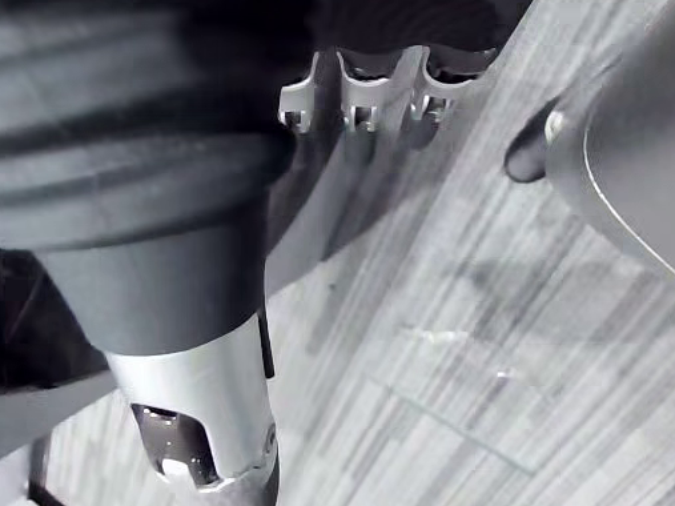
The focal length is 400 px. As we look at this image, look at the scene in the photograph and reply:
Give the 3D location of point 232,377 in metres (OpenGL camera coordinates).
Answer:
(-0.017, -0.019, -0.062)

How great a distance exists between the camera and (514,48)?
53.2 cm

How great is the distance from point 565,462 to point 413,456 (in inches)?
8.94

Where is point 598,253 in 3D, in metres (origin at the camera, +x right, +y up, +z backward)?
(0.337, -0.001, -0.567)

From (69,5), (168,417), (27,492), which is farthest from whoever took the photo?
(27,492)

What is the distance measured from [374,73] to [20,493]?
4.995 feet

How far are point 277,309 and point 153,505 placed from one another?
2.353ft

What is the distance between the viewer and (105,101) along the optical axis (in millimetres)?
42

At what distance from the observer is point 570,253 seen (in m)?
0.577

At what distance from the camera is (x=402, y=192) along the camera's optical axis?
62.1cm

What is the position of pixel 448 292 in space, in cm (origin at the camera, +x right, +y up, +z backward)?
(16.7, -6.0, -63.9)

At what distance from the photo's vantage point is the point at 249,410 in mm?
66

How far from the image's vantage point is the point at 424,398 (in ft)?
2.278

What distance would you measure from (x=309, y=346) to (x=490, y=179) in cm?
41.0

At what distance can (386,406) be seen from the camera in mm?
721

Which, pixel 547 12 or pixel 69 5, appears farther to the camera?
pixel 547 12

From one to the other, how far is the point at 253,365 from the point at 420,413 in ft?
2.303

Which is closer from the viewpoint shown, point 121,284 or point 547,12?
point 121,284

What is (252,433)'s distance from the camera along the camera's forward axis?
0.068m

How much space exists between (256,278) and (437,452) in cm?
75.0

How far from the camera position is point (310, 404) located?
77.0cm

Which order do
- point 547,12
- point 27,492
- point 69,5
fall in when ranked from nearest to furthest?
point 69,5 < point 547,12 < point 27,492

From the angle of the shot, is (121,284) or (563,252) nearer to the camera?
(121,284)
